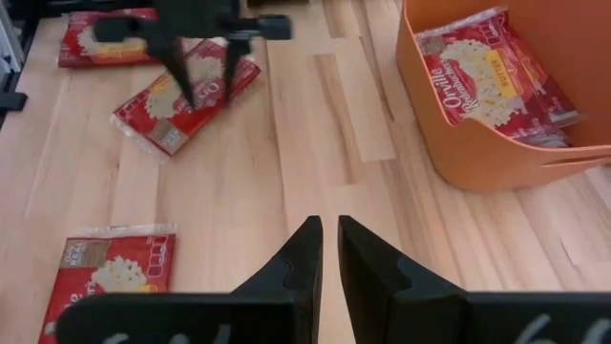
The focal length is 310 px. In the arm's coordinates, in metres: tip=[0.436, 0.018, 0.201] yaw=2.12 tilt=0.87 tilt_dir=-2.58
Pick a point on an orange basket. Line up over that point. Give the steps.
Orange basket: pixel (484, 162)
Spot straight below the gripper: (316, 301)
Gap right in the picture ≈ 0.149 m
Gap up in the picture ≈ 0.106 m
Picture right, in the arm's axes = (cos(yaw), sin(yaw)) = (cos(2.12), sin(2.12)) = (-0.522, 0.853)
Picture up, in the arm's axes = (-sin(yaw), cos(yaw)) = (-0.853, -0.522)
Move = gap right × picture right + gap up × picture up = 0.149 × (-0.522, 0.853) + 0.106 × (-0.853, -0.522) = (-0.168, 0.072) m
Goal = tip + move = (0.436, 0.018) + (-0.168, 0.072) = (0.268, 0.090) m
Distance to move = √((-0.168)² + 0.072²) = 0.183 m
Lined up before the move (within 0.02 m)? 0.183 ≥ 0.02, so no
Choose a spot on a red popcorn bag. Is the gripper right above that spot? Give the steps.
Red popcorn bag: pixel (115, 261)
Spot straight below the gripper: (316, 301)
Gap right in the picture ≈ -0.189 m
Gap up in the picture ≈ 0.031 m
Picture right, in the arm's axes = (cos(yaw), sin(yaw)) = (cos(2.12), sin(2.12)) = (-0.522, 0.853)
Picture up, in the arm's axes = (-sin(yaw), cos(yaw)) = (-0.853, -0.522)
Move = gap right × picture right + gap up × picture up = -0.189 × (-0.522, 0.853) + 0.031 × (-0.853, -0.522) = (0.072, -0.177) m
Goal = tip + move = (0.436, 0.018) + (0.072, -0.177) = (0.508, -0.159) m
Distance to move = √(0.072² + (-0.177)²) = 0.191 m
Lined up (within 0.02 m)? 0.191 ≥ 0.02, so no
